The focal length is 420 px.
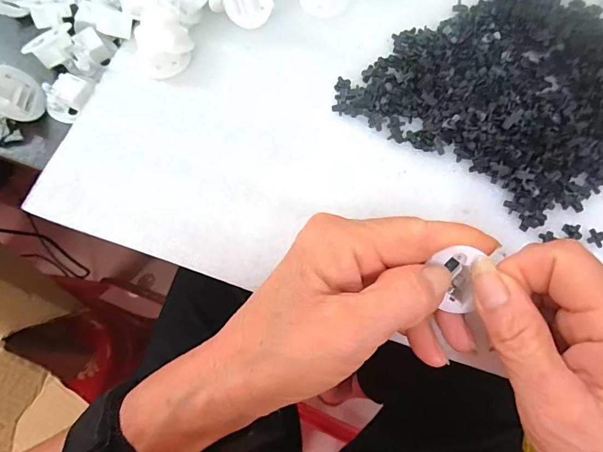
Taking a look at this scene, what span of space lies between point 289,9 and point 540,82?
16.8 cm

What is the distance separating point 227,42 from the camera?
277mm

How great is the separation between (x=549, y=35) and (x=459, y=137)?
0.307 feet

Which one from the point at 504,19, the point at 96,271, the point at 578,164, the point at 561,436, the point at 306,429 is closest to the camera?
the point at 561,436

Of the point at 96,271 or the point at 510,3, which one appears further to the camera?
the point at 96,271

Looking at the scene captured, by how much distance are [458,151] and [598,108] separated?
88 mm

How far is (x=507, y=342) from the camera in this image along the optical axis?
164mm

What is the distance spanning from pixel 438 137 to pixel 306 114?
8.1 centimetres

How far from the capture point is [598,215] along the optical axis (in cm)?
22.9

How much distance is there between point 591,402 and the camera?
5.67 inches

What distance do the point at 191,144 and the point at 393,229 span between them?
0.458 ft

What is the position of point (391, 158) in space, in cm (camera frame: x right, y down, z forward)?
(5.4, -4.0, 24.5)

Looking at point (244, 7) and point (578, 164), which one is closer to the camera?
point (578, 164)

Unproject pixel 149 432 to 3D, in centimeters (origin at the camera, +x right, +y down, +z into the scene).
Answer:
(-6.1, 8.3, 17.6)

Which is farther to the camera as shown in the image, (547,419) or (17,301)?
(17,301)

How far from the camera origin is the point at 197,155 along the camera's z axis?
252 mm

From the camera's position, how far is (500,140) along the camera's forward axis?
23.8cm

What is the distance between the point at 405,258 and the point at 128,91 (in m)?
0.20

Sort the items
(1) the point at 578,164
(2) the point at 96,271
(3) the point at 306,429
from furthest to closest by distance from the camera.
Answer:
(2) the point at 96,271 → (3) the point at 306,429 → (1) the point at 578,164

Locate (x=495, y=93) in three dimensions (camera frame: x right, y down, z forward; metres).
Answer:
(0.119, -0.081, 0.247)

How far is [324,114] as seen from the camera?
0.836 feet

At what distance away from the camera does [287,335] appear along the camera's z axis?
0.524 feet

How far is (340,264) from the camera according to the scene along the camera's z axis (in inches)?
6.57
